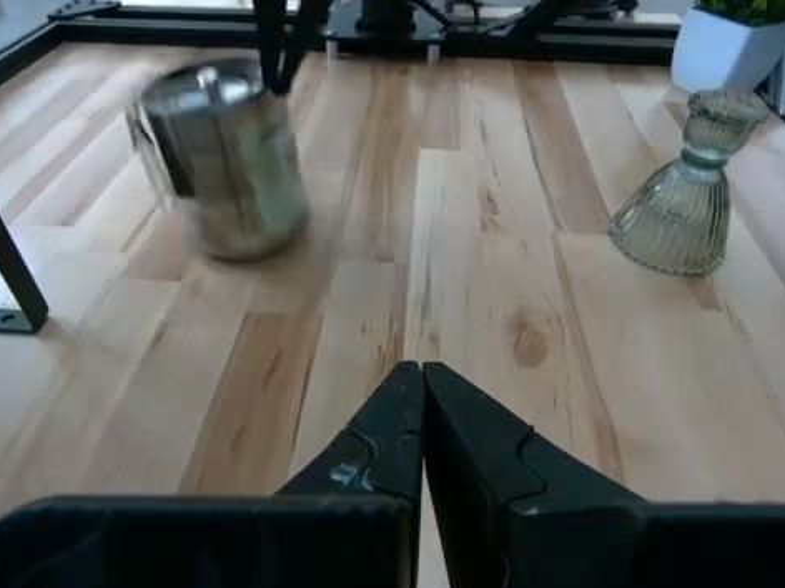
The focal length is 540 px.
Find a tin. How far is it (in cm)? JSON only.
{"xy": [222, 158], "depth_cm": 28.6}
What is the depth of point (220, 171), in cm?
29.0
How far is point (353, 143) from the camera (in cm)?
43.5
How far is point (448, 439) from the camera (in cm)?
7.9
